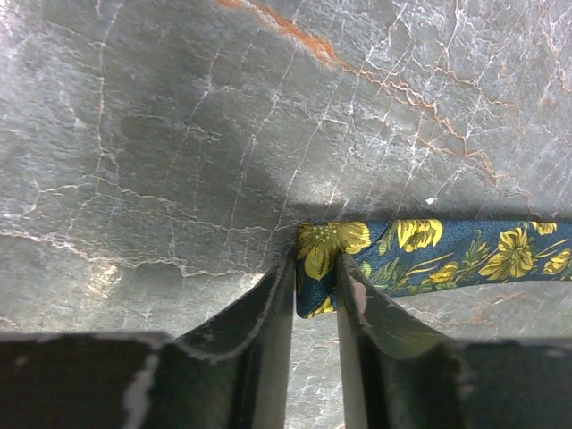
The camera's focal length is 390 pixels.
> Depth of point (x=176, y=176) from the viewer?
About 0.121 m.
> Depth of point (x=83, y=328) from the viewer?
About 0.131 m.
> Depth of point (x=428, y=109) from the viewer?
About 0.148 m.
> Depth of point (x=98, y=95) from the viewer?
About 0.105 m.
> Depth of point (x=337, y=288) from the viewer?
About 0.128 m.
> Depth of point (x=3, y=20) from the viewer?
About 0.092 m.
